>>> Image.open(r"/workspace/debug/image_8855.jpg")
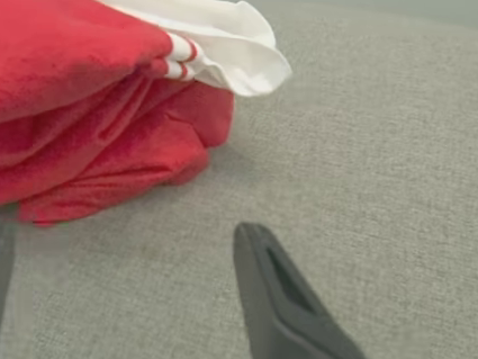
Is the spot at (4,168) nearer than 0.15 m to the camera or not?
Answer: No
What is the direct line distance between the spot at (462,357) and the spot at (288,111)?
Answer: 0.156 m
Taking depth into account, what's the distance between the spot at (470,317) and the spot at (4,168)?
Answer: 0.187 m
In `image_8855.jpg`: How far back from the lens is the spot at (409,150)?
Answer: 0.300 m
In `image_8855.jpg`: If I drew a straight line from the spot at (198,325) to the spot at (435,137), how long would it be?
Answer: 0.173 m
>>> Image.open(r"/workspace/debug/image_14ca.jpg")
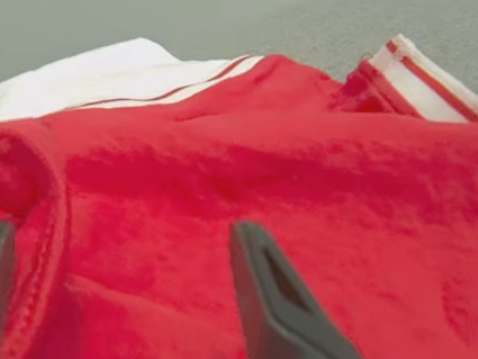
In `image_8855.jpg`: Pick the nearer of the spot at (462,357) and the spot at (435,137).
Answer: The spot at (462,357)
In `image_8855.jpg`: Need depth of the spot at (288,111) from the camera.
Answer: 0.319 m
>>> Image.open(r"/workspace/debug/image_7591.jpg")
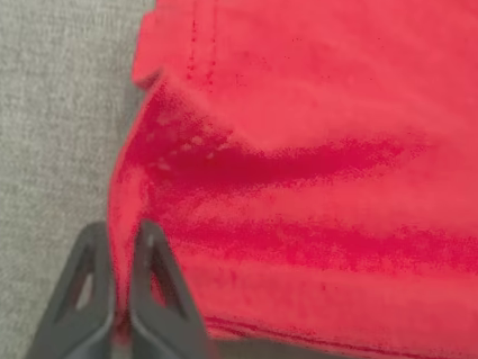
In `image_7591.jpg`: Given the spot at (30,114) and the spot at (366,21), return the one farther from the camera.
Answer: The spot at (366,21)
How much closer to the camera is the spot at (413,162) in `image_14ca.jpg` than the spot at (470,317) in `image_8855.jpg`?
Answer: 0.038 m
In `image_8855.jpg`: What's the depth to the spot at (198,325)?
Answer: 0.205 m
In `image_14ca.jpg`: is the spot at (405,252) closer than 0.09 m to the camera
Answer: No
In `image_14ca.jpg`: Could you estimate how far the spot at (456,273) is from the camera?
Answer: 0.177 m
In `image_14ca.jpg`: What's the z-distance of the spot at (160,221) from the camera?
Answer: 0.177 m
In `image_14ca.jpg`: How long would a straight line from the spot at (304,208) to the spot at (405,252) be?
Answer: 0.032 m
